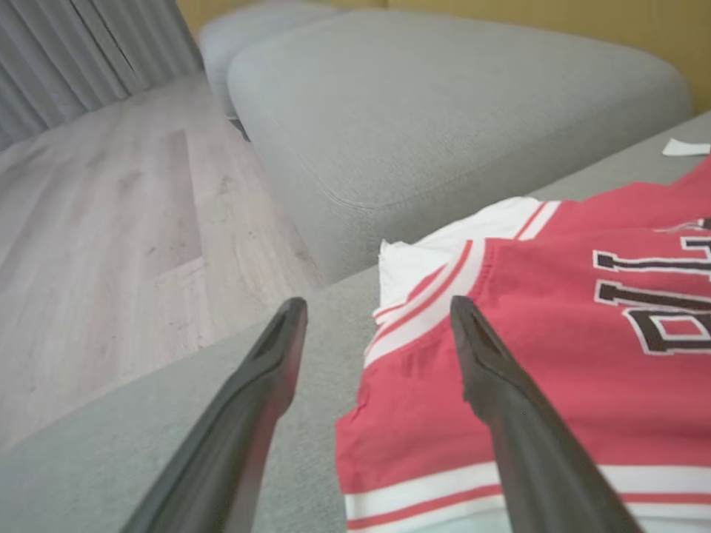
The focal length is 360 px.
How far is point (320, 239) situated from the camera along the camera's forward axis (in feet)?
1.654

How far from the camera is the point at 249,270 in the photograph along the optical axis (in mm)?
940

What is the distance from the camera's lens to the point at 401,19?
924 millimetres

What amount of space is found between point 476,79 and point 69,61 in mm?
3270

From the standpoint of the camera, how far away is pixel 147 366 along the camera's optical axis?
0.788 m

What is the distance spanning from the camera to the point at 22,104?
265.8 centimetres

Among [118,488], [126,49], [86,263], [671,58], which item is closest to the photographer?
[118,488]

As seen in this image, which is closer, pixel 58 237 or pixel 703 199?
pixel 703 199

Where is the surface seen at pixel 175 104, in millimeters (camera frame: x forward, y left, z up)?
(2334, 1113, 1007)

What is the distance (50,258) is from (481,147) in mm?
1454

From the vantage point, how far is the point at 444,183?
41.2cm

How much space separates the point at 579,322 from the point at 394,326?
91 millimetres

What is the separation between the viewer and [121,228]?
1289mm

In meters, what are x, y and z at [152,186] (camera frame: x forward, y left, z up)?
(1.478, 0.793, 0.312)

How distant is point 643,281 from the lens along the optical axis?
16.9 centimetres

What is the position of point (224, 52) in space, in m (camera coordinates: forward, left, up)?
(1.362, 0.474, 0.779)

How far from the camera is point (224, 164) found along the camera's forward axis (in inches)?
57.48

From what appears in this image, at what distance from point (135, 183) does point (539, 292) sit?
1.743 metres

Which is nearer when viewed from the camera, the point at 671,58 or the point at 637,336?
the point at 637,336

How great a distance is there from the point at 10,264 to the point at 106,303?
25.50 inches

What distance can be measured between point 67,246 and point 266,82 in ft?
3.267

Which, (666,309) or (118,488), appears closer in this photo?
(666,309)

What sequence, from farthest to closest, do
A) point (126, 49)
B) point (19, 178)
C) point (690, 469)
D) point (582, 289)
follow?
point (126, 49), point (19, 178), point (582, 289), point (690, 469)
